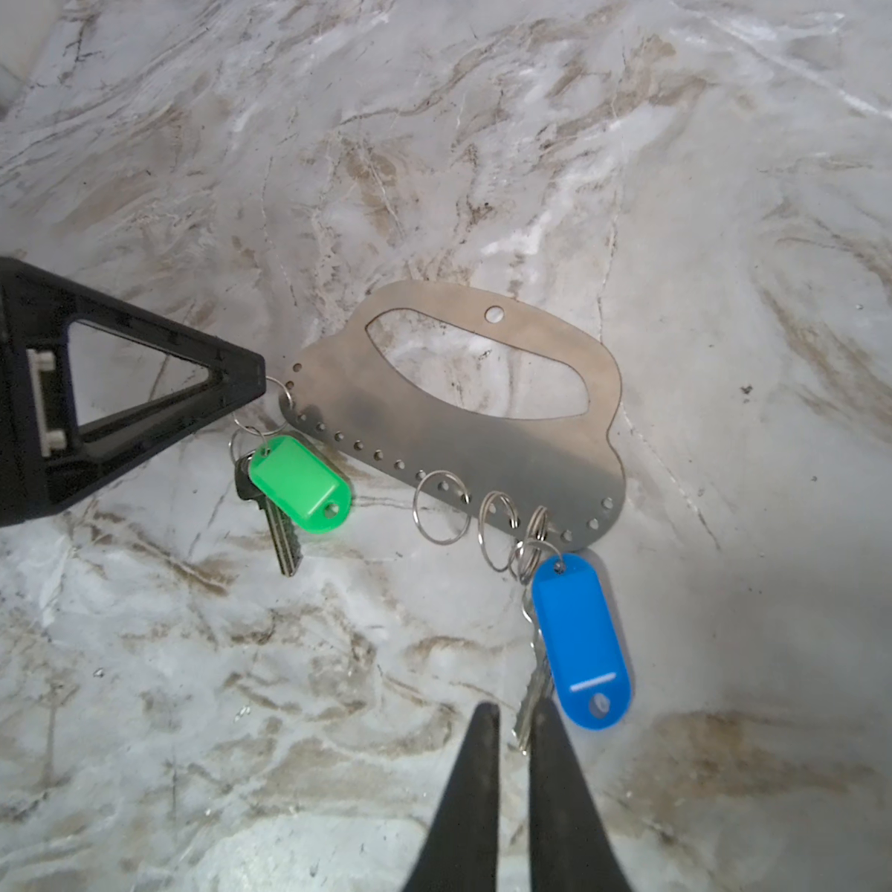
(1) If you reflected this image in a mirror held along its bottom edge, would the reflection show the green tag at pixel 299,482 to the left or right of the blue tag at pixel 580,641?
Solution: left
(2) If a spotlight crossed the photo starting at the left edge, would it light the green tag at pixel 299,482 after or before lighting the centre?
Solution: before
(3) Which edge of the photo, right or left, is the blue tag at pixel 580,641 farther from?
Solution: left
